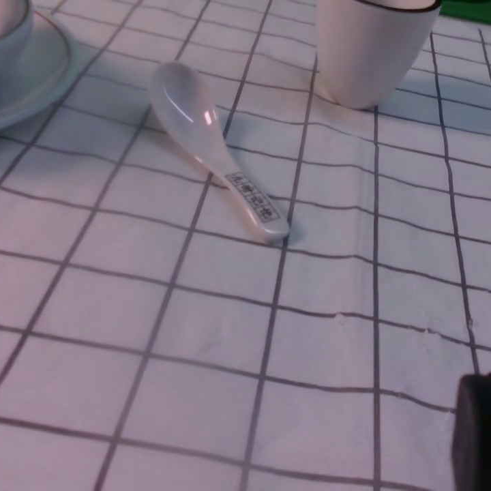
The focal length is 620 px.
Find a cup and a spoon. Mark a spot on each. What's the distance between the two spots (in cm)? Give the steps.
Cup: pixel (373, 31), depth ≈ 37.1 cm
Spoon: pixel (182, 103), depth ≈ 36.0 cm
Difference across the image ≈ 12.1 cm
Depth difference = 37.1 - 36.0 = 1.1 cm
Distance = sqrt(difference across the image^2 + depth difference^2) = sqrt(12.1^2 + 1.1^2) = 12.1 cm
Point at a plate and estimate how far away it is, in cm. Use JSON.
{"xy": [33, 84], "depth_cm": 35.8}
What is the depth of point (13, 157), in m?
0.326
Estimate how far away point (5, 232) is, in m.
0.288
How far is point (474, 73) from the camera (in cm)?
51.0
